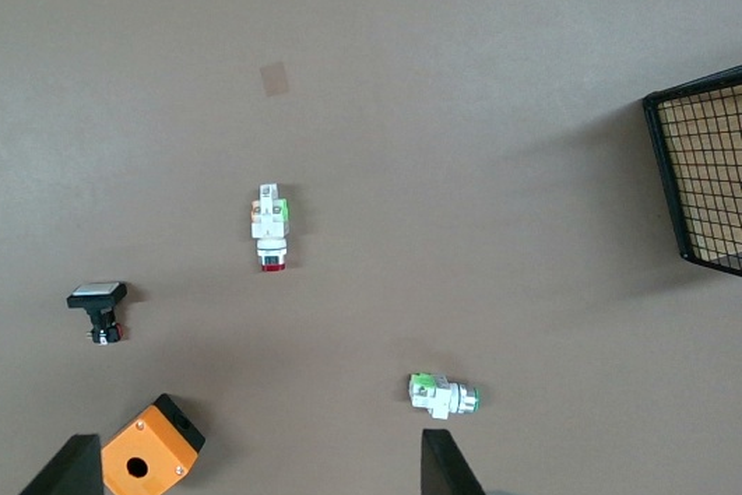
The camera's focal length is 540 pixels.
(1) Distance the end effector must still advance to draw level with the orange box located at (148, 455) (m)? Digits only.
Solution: 0.340
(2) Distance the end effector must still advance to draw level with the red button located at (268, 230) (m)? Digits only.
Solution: 0.344
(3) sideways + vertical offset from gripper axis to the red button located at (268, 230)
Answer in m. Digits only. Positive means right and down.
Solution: (-0.018, -0.041)
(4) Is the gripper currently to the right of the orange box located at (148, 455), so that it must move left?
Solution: Yes
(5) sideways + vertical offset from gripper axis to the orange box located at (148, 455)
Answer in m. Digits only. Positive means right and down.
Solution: (-0.135, 0.175)
